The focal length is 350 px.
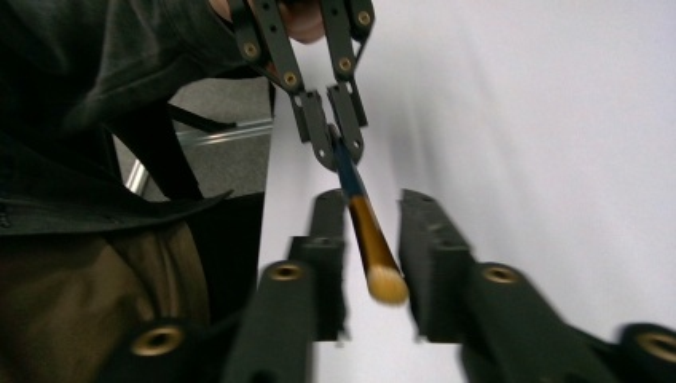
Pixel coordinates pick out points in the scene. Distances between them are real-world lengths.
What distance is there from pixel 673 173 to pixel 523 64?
0.151m

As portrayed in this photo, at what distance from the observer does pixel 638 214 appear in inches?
8.77

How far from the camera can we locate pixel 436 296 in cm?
7.8

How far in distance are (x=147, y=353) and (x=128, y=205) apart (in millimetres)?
388

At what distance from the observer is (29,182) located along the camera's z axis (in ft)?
0.984

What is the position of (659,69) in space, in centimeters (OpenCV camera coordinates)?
(26.8, -10.2, 28.8)

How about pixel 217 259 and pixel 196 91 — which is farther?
pixel 196 91

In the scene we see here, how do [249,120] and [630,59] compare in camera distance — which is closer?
[630,59]

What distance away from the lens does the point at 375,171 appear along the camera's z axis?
29.0 cm

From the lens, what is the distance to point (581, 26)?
1.113 ft

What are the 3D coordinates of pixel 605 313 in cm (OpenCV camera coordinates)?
(15.1, 6.9, 19.5)

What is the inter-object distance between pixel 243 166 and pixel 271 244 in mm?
897

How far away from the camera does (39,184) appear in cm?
30.7

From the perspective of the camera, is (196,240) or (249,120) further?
(249,120)

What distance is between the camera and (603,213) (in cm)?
22.9

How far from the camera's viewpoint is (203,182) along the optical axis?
1.119m

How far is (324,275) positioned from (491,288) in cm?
3.6

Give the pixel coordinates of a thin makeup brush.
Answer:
(362,224)
